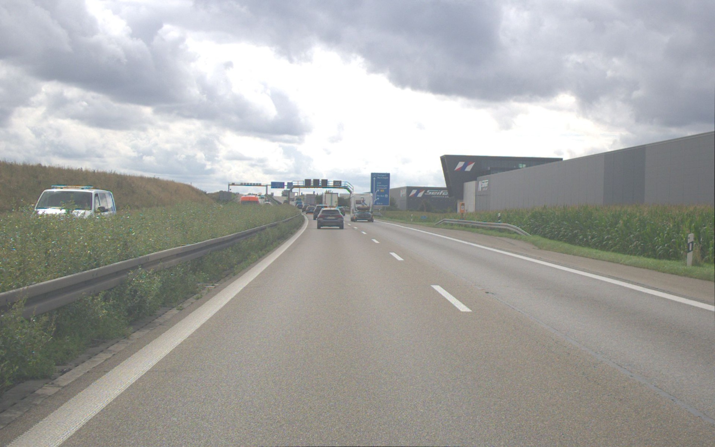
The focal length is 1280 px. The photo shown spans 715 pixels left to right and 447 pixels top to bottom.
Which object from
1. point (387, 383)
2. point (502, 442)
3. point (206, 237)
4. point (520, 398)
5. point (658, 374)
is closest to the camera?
point (502, 442)

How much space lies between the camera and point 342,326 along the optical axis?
16.5 meters

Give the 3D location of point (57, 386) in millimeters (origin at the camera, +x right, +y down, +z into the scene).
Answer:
(-2546, 1423, 10928)

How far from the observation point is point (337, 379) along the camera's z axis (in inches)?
446

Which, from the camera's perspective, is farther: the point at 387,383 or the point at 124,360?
the point at 124,360

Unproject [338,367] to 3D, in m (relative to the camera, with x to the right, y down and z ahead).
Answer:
(-0.16, 1.42, 12.29)

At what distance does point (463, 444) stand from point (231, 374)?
12.7 feet

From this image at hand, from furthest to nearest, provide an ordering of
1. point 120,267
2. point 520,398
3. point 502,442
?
point 120,267, point 520,398, point 502,442

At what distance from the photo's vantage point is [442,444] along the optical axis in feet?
27.7

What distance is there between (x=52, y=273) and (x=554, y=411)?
5.24 m

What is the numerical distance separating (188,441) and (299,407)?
5.10 ft

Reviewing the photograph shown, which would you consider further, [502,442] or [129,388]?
[129,388]

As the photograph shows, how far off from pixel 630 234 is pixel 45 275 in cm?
4600

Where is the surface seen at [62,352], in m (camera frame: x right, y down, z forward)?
(-2.78, 1.26, 12.11)

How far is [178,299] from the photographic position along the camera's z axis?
19.6m

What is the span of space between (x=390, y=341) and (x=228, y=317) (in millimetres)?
3508

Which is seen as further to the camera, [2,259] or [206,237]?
[206,237]

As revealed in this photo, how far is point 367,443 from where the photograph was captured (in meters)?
8.35

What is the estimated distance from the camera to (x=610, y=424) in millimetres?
9087

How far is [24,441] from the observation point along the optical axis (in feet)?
27.6

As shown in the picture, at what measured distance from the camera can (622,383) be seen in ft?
36.9

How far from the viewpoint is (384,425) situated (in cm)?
898

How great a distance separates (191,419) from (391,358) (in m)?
4.05
